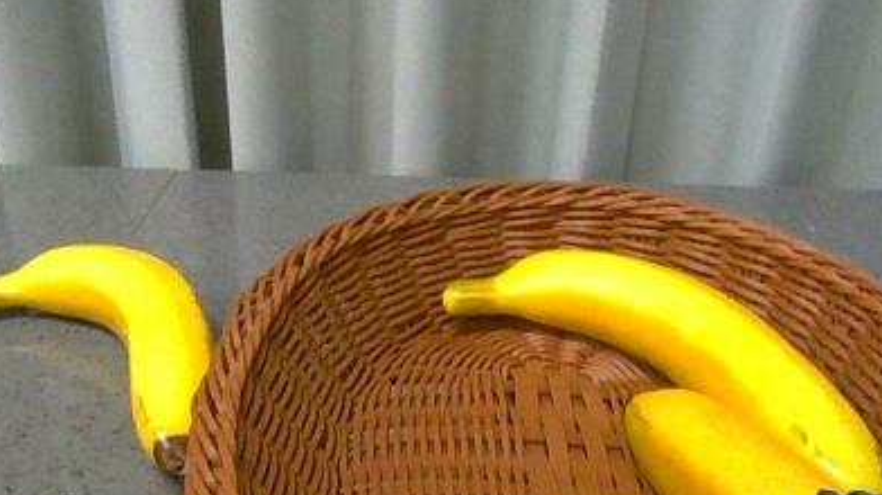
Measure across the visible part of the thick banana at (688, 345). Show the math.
Physical size ≈ 15.7 cm
Endpoints: (508, 267), (863, 421)
Size in the image = sqrt((863 - 508)^2 + (421 - 267)^2) = 387 px
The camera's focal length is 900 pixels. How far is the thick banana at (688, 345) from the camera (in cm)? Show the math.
Distance from the camera = focal length * physical size / size in the image = 900 * 15.7 / 387 = 36.5 cm
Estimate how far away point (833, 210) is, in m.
0.586
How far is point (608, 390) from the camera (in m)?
0.380
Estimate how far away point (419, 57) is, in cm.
60.3
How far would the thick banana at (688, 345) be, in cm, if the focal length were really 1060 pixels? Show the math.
Distance from the camera = focal length * physical size / size in the image = 1060 * 15.7 / 387 = 43.0 cm
